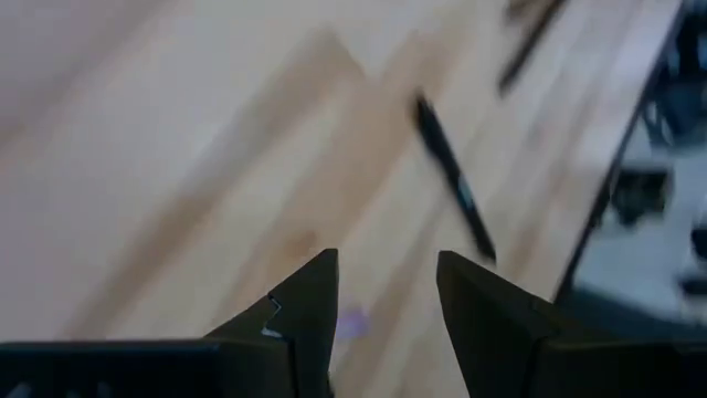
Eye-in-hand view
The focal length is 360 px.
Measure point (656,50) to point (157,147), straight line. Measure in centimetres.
Estimated: 54.5 cm.
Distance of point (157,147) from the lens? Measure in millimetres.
I'd say 149 mm.
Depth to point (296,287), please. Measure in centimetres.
Close to 7.8 cm.
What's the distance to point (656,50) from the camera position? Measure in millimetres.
About 424 mm.
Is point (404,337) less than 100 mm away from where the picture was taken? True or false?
false
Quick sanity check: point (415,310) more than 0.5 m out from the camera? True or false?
false
